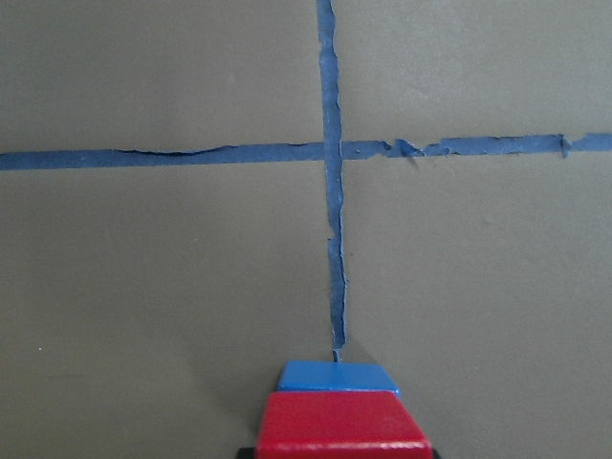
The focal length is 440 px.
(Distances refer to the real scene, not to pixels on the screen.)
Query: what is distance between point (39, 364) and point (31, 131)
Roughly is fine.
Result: That's roughly 125 millimeters.
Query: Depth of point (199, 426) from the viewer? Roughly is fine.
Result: 226 millimeters or so.
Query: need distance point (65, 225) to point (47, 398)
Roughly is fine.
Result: Just about 90 millimeters.
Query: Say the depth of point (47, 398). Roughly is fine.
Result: Approximately 227 millimeters.
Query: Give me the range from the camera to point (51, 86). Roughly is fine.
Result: Roughly 244 millimeters.
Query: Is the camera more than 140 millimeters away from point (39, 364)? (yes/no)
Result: yes
